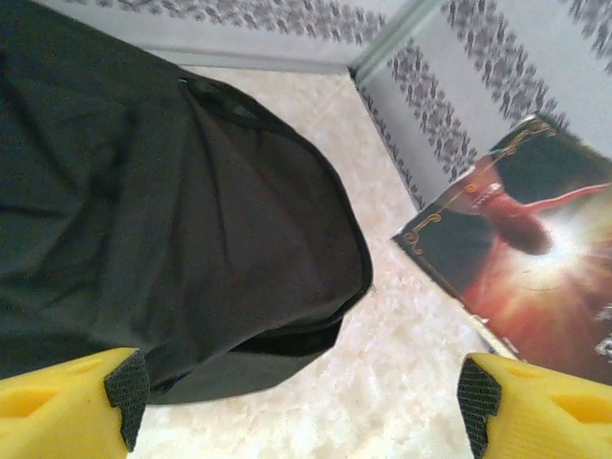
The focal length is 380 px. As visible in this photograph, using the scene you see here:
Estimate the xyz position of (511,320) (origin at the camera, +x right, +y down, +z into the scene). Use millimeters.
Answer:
(132, 55, 232)

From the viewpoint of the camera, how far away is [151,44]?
0.506 m

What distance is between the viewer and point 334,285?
33.9 centimetres

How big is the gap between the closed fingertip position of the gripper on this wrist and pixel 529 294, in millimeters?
201

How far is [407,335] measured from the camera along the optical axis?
0.542 m

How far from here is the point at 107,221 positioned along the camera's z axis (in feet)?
0.938

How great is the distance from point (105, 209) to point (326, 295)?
191mm

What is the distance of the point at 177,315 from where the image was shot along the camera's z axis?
28.4 cm

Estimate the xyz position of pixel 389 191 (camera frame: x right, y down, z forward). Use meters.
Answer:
(0.154, -0.070, 0.646)

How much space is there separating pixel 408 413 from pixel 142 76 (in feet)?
1.643

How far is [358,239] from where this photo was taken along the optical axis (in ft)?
1.212

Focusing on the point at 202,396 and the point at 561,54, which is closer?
the point at 202,396

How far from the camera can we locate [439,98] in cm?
67.1

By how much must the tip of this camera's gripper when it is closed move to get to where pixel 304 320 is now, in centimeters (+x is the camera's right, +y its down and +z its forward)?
(0.3, 3.9, 21.8)

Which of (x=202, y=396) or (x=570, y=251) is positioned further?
(x=202, y=396)

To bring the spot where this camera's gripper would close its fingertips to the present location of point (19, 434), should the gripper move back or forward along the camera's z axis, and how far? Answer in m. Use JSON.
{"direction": "back", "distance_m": 0.037}

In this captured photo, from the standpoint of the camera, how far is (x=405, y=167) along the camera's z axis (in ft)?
2.469

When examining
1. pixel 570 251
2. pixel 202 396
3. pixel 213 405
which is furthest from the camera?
pixel 213 405

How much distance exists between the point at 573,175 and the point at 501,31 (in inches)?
17.49

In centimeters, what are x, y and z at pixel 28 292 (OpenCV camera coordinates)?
(-17.1, 3.7, 23.4)

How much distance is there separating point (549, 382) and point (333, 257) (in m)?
0.295

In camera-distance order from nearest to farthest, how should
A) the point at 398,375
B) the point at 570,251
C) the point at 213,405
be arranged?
the point at 570,251 → the point at 213,405 → the point at 398,375

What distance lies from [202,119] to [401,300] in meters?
0.380

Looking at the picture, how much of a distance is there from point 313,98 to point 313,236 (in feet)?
1.154

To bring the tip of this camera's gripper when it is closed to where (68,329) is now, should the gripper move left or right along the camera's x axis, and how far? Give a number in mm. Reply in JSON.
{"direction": "left", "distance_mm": 148}

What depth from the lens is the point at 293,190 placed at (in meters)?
0.378

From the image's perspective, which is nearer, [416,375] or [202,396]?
[202,396]
